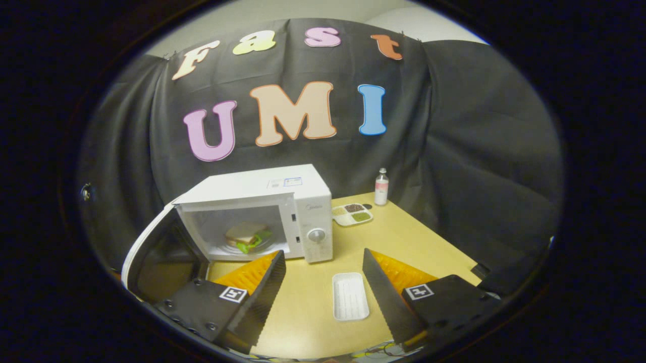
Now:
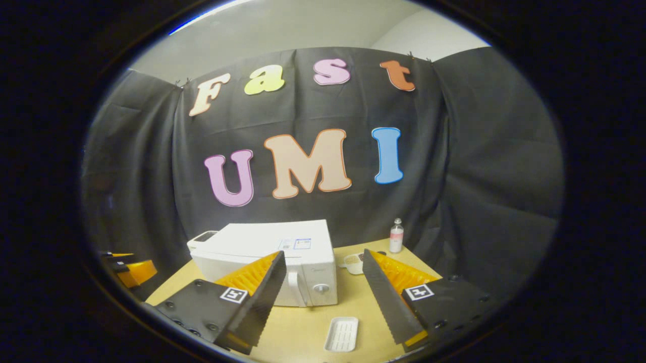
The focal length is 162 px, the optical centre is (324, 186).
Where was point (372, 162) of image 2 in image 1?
[357, 113]
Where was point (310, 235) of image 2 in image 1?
[299, 174]
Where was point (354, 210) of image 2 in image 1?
[338, 161]
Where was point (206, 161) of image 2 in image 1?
[185, 118]
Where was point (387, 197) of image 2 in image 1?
[370, 150]
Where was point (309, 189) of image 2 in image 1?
[293, 136]
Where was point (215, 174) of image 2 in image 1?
[194, 129]
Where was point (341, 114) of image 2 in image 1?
[330, 70]
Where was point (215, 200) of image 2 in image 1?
[193, 157]
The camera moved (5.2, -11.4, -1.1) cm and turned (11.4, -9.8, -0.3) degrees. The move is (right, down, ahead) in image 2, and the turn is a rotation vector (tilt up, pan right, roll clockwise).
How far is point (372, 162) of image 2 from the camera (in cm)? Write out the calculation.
In image 1: (357, 113)
Lens distortion: too large to triangulate
Depth ≈ 71.0 cm
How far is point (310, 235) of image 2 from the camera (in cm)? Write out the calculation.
In image 1: (299, 174)
Lens distortion: too large to triangulate
Depth ≈ 47.0 cm
